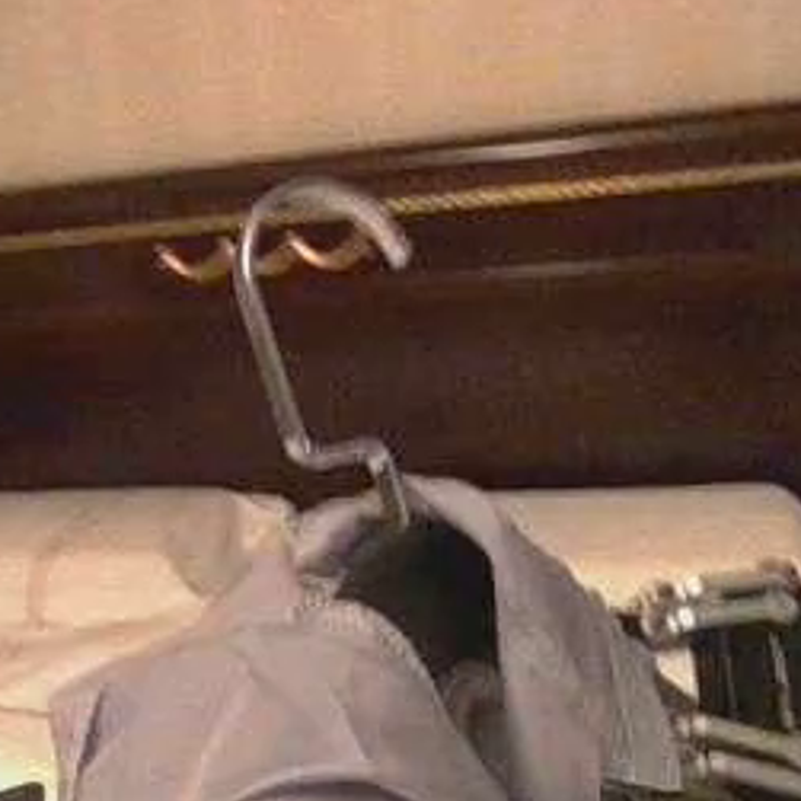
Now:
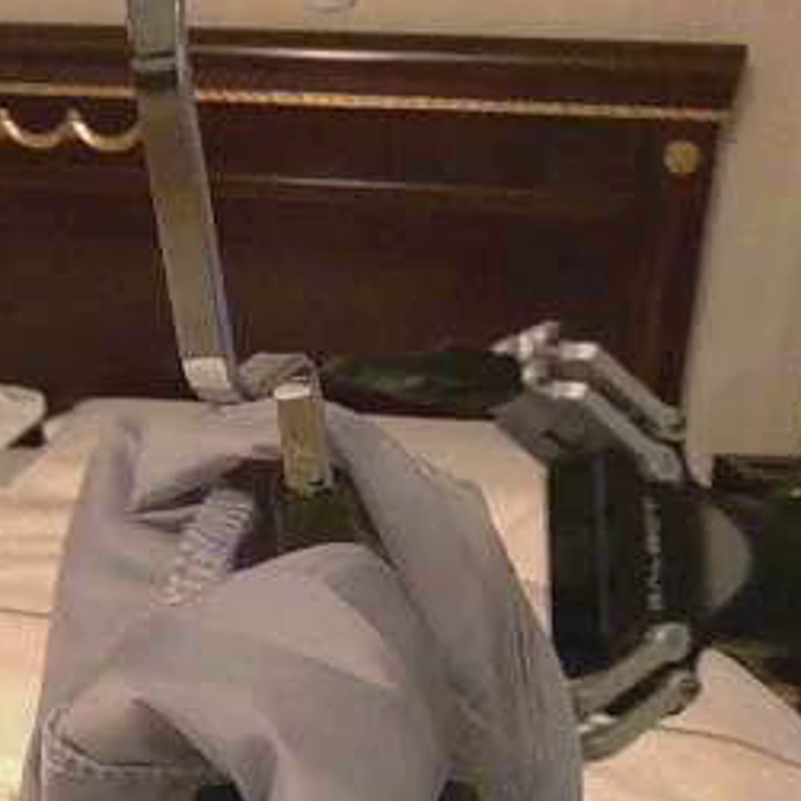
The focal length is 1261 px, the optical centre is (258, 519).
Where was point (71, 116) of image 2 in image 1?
[292, 240]
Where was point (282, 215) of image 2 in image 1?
[503, 307]
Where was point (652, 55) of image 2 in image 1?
out of view
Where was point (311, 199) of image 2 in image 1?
[530, 289]
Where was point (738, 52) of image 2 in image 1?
out of view
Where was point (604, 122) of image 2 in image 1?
out of view
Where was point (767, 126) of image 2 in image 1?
out of view
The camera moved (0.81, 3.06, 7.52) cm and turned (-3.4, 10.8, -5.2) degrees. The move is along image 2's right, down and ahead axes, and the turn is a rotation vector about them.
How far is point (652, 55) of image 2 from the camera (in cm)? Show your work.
In image 1: out of view, so can't triangulate
Depth by eye ≈ 165.8 cm
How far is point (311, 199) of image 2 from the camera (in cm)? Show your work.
In image 1: (530, 289)
Lens distortion: small
Without the rotation = (530, 289) rotated by (3.4, -10.8, 5.2) degrees = (313, 232)
Parallax in y = 232 − 199 = 33 px
Pixels from centre = 232 − 519 = -287 px
Depth = (focal length × move down − pixels from centre × move ahead) ÷ parallax = (1261 × 3.06 − (-287) × 7.52) ÷ 33 = (3858.66 − (-2158.24)) ÷ 33 = 6016.9 ÷ 33 = 182.3 cm
